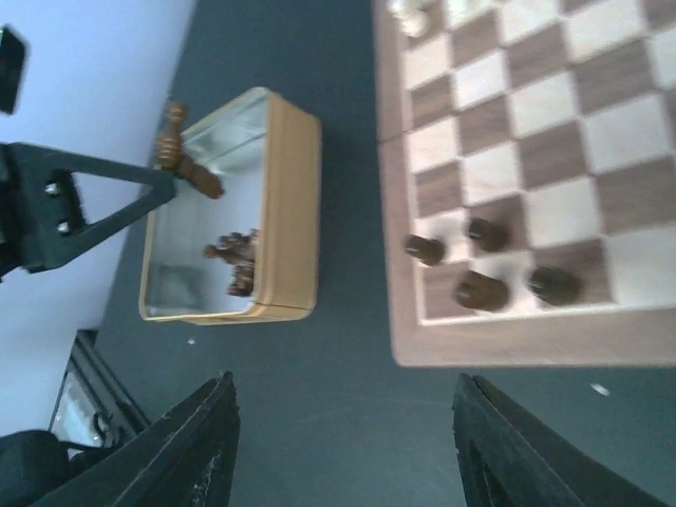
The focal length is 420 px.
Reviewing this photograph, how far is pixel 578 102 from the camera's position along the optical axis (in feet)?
0.649

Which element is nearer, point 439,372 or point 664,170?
point 664,170

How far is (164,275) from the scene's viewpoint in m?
0.420

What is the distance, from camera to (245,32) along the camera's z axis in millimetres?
477

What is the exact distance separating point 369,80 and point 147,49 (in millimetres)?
468

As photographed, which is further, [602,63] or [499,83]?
[499,83]

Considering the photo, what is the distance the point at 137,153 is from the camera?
25.82 inches

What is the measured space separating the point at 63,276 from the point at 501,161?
650 mm

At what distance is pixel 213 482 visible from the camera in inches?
3.20

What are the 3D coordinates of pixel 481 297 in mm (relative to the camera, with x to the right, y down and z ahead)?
(66, 19, 184)

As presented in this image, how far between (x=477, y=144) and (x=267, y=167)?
149 mm

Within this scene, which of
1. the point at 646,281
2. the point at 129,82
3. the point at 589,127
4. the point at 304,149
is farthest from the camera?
the point at 129,82

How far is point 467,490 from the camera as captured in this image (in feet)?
0.280

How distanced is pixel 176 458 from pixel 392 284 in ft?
0.651

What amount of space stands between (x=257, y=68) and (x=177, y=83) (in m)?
0.194

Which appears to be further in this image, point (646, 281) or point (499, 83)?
point (499, 83)

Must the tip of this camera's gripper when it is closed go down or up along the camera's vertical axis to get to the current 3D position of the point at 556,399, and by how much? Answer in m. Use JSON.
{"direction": "down", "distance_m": 0.039}

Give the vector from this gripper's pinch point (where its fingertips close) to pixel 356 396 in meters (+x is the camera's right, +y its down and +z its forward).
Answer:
(0.013, 0.064, 0.188)

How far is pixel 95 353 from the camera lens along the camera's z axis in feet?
1.950

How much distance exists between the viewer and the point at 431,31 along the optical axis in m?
0.265

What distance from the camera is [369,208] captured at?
0.306m

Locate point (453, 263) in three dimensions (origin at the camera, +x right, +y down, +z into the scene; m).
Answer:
(0.066, 0.005, 0.227)

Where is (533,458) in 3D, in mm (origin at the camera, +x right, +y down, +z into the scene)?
(28, 29, 58)

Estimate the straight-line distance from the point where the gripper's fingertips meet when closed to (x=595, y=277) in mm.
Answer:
144

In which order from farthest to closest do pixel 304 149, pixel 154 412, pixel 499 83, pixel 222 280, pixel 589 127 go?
pixel 154 412 > pixel 222 280 > pixel 304 149 > pixel 499 83 > pixel 589 127

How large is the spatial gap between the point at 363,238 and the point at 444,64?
0.125 meters

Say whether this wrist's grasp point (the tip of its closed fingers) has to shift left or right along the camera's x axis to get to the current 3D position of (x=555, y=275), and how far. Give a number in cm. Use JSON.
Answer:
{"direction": "right", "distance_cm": 8.5}
